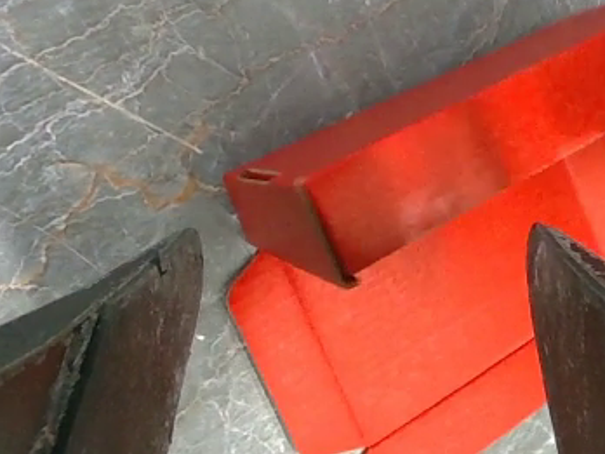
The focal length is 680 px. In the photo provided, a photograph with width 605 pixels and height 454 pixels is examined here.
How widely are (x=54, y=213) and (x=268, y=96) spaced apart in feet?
0.24

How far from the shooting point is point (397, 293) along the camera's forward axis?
0.780ft

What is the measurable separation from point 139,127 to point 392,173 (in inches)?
3.73

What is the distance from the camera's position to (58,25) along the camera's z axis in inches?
7.93

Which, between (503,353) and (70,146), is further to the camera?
(503,353)

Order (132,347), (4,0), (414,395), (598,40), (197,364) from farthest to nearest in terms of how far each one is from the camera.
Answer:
(414,395) → (197,364) → (4,0) → (598,40) → (132,347)

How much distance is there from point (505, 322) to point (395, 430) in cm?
5.6

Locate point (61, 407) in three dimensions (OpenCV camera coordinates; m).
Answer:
(-0.029, 0.022, 0.088)

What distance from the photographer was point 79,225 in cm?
20.5

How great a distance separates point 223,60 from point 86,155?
51 mm

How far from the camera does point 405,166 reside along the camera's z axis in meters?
0.15

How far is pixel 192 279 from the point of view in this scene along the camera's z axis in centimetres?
14.7

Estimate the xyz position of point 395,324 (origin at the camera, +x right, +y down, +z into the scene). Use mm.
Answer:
(32, 33, 238)

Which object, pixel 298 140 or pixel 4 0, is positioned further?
pixel 298 140

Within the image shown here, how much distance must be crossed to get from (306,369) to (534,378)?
3.61 inches

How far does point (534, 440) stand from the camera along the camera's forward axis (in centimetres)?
26.0

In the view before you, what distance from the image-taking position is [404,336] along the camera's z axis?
239 mm

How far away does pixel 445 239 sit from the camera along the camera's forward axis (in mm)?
243

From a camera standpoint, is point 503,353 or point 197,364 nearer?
point 197,364

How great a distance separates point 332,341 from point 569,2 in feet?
0.54

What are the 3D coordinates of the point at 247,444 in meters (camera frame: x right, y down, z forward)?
(-0.017, 0.068, 0.224)

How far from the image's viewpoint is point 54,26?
20.1cm

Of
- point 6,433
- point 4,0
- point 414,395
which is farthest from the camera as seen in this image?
point 414,395
